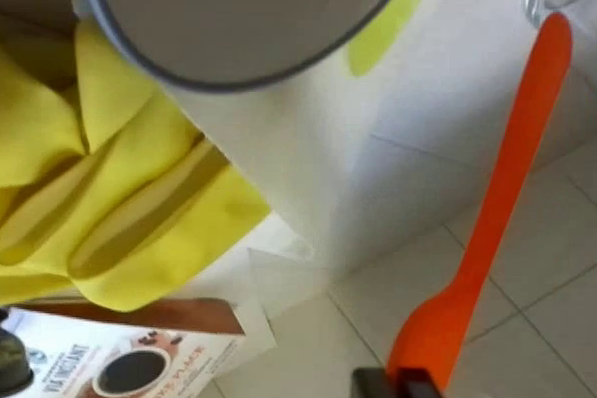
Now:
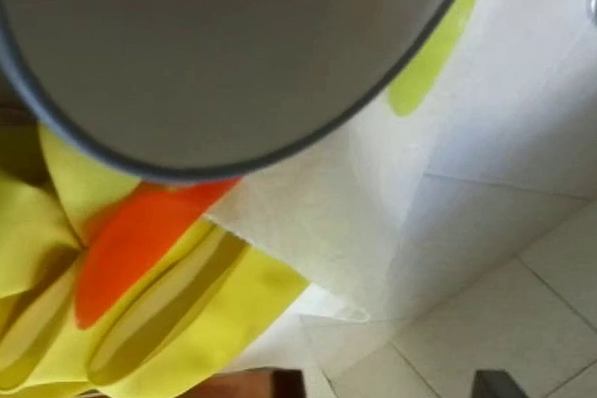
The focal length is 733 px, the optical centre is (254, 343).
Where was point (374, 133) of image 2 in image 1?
[332, 88]
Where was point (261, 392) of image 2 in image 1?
[207, 320]
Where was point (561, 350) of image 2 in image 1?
[474, 310]
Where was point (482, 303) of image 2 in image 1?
[410, 263]
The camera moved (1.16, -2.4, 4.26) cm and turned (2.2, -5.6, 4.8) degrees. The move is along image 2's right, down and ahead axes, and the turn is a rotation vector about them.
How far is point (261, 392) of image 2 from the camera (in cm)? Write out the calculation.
Match in image 1: (207, 320)
Lens distortion: small
With the camera's turn undone = (207, 320) rotated by (-2.2, 5.6, -4.8) degrees = (278, 349)
Shift in y = 349 - 392 = -43 px
Pixels from centre = 349 - 343 = 6 px
Depth = (focal length * move down - pixels from centre * move ahead) / shift = (733 * (-2.4) - 6 * 4.26) / (-43) = (-1759.2 - 25.56) / (-43) = -1784.76 / (-43) = 41.5 cm
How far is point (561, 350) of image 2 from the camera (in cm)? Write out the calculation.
Match in image 1: (474, 310)
Lens distortion: small
With the camera's turn undone = (474, 310) rotated by (-2.2, 5.6, -4.8) degrees = (552, 316)
Shift in y = 316 - 350 = -34 px
Pixels from centre = 316 - 343 = -27 px
Depth = (focal length * move down - pixels from centre * move ahead) / shift = (733 * (-2.4) - (-27) * 4.26) / (-34) = (-1759.2 - (-115.02)) / (-34) = -1644.18 / (-34) = 48.4 cm
